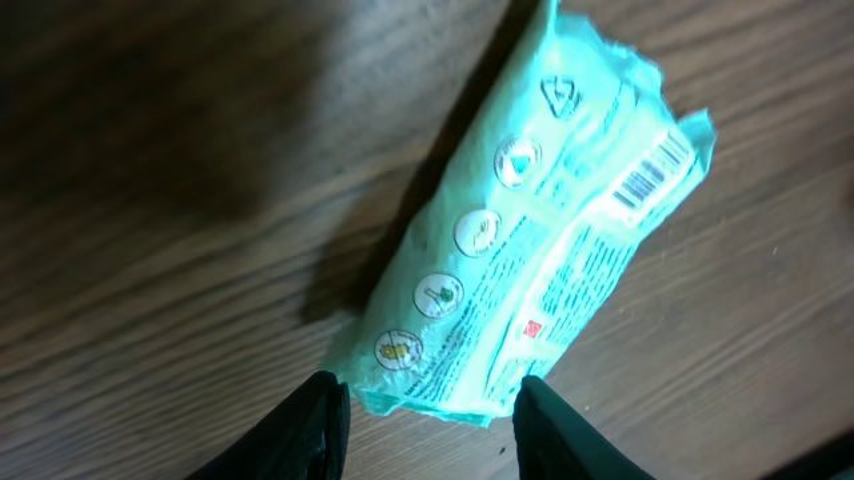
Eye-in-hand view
Please report the offset of the small white barcode label from the fingertips as a signed x, y, z triple in metres along the camera axes x right, y down, z forward. -> (0.068, -0.055, 0.028)
Express the green packet's location in a fingertip-centered frame whose axes match the camera (x right, y down, z forward). Units: metres. -> (0.040, -0.054, 0.019)
